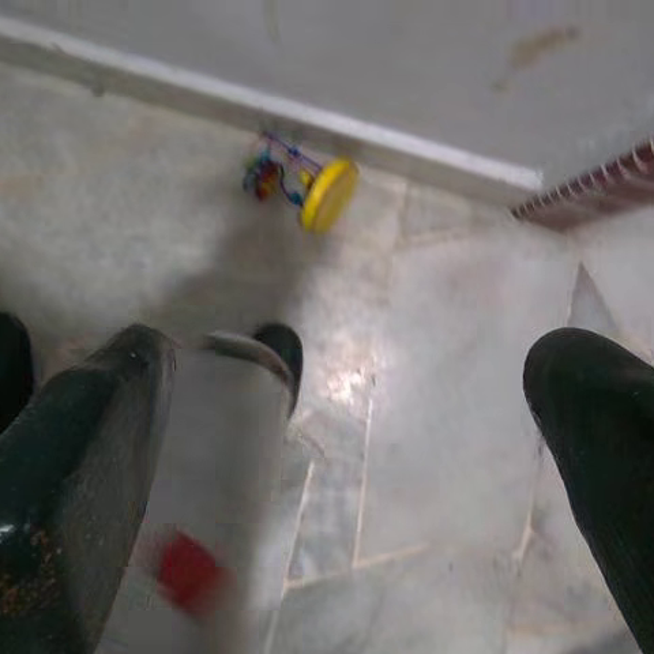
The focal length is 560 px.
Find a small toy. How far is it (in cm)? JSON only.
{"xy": [322, 191], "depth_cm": 54.5}
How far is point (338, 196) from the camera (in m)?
0.588
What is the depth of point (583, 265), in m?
0.629
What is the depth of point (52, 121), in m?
0.638
